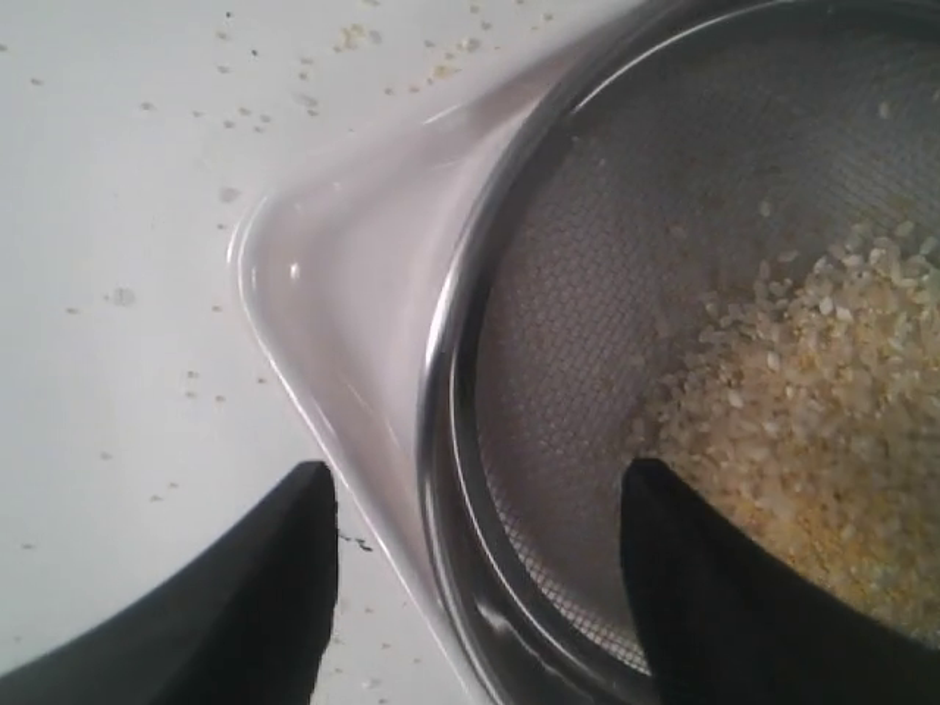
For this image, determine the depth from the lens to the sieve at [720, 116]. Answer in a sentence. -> The range from the camera to the sieve at [720, 116] is 0.188 m.
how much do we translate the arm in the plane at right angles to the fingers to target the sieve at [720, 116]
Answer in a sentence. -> Getting the TCP in line with the sieve at [720, 116] takes 0.063 m to the right and 0.055 m up.
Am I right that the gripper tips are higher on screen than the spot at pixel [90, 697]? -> Yes.
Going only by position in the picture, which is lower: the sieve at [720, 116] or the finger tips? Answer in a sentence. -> The finger tips are lower in the picture.
